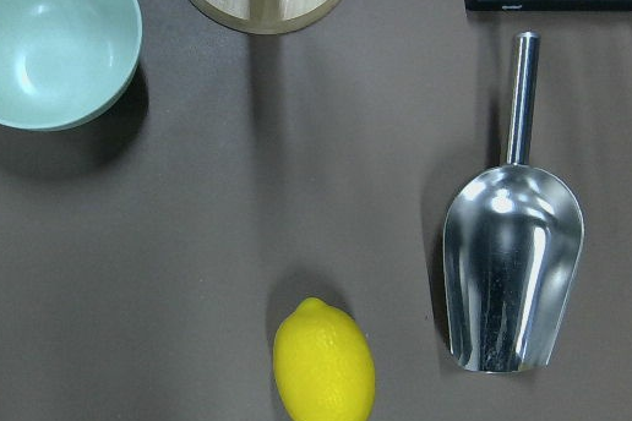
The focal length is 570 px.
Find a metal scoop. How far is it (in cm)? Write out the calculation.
Position in the image: (515, 224)
Edges: (462, 190), (582, 223)
Size in pixels = sqrt((582 - 462)^2 + (223 - 190)^2) = 124 px
Real size ≈ 8.5 cm
Depth = focal length * real size / size in pixels = 570 * 8.5 / 124 = 39.1 cm
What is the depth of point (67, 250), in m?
0.41
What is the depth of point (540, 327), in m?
0.39
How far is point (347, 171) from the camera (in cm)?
42.7
